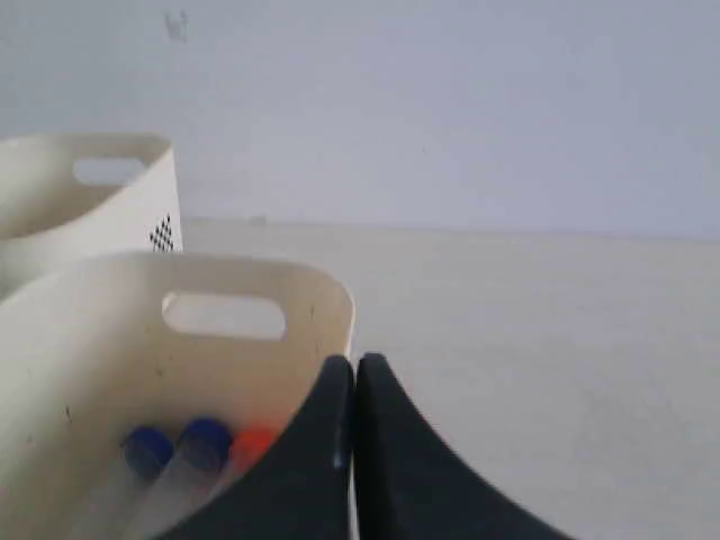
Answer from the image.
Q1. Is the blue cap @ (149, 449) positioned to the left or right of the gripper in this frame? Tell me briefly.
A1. Looks like left.

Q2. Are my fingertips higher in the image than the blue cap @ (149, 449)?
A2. Yes.

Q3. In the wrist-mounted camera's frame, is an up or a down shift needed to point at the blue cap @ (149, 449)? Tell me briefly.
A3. Down, in its own frame.

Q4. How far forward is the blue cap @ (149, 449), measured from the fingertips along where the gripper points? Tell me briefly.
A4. 19.4 cm ahead.

